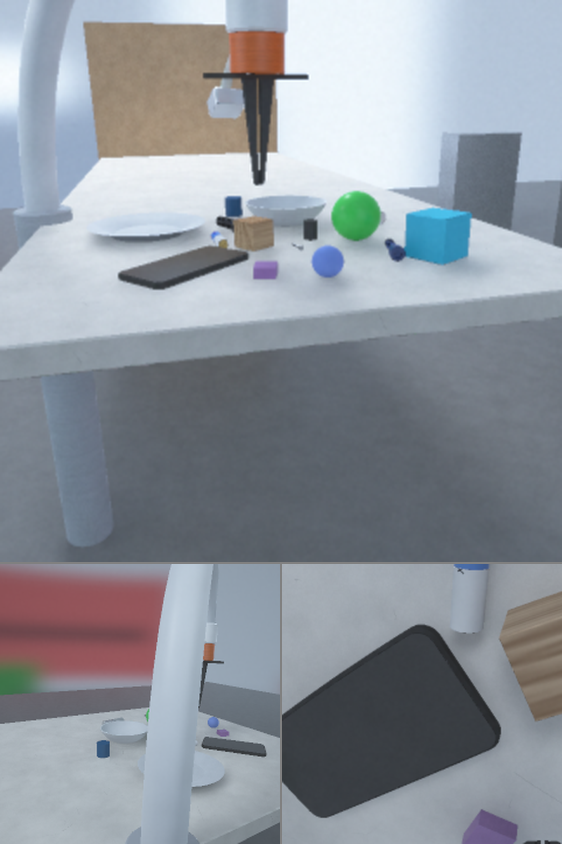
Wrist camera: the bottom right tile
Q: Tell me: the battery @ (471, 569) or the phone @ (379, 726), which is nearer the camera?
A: the battery
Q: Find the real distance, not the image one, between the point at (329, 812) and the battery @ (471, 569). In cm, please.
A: approximately 17.9 centimeters
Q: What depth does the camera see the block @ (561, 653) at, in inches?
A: approximately 5.2 inches
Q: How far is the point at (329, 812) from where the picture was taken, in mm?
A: approximately 254 millimeters
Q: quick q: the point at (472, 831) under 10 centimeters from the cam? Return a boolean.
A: false
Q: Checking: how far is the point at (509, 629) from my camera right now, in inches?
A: approximately 5.6 inches
